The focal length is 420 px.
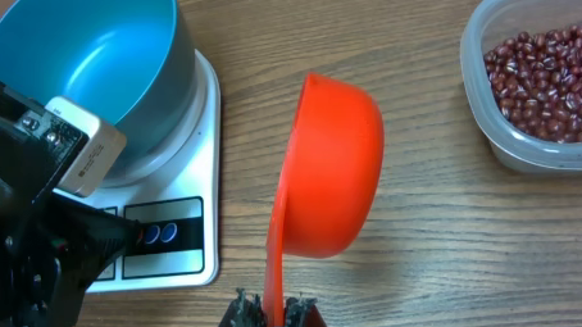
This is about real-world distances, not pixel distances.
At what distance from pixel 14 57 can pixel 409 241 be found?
1.082ft

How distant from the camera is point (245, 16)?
0.39 metres

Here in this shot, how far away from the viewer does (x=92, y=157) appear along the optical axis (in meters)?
0.21

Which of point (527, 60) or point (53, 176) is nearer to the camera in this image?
point (53, 176)

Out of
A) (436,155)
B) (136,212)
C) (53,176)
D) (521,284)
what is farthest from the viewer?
(136,212)

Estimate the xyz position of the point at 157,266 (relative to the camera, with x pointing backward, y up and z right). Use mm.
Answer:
(-301, -75, -98)

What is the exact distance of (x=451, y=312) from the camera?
0.838ft

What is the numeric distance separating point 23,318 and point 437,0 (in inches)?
14.26

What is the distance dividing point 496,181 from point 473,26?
4.06 inches

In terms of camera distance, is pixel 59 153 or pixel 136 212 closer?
pixel 59 153

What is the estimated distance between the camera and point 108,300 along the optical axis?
31.8cm

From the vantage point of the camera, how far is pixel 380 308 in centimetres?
26.7

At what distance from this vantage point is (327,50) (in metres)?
0.35

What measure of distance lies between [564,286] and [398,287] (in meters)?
0.10

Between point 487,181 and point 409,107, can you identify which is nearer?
point 487,181

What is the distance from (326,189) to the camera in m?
0.12

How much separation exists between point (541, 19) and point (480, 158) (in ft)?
0.31

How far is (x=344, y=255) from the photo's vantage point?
286 millimetres

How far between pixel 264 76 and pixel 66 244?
21.2 centimetres

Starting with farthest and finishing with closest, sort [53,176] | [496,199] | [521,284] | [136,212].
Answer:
[136,212]
[496,199]
[521,284]
[53,176]

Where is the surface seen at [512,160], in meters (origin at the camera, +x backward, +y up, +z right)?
(-0.255, 0.002, 0.135)

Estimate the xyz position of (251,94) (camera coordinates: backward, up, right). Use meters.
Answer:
(-0.357, 0.059, -0.033)

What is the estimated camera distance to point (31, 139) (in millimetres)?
203
